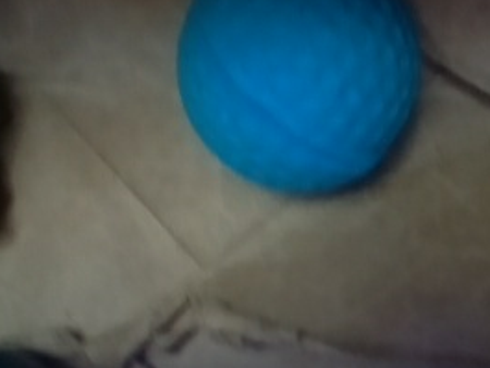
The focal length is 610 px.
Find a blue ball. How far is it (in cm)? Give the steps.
Pixel: (300, 52)
Edges: (178, 66), (420, 66)
Apparent span = 420 - 178 = 242 px
Physical span ~ 3.8 cm
Depth = focal length * physical span / apparent span = 610 * 3.8 / 242 = 9.6 cm
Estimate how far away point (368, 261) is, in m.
0.111
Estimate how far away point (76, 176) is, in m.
0.115
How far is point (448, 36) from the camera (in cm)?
11.2
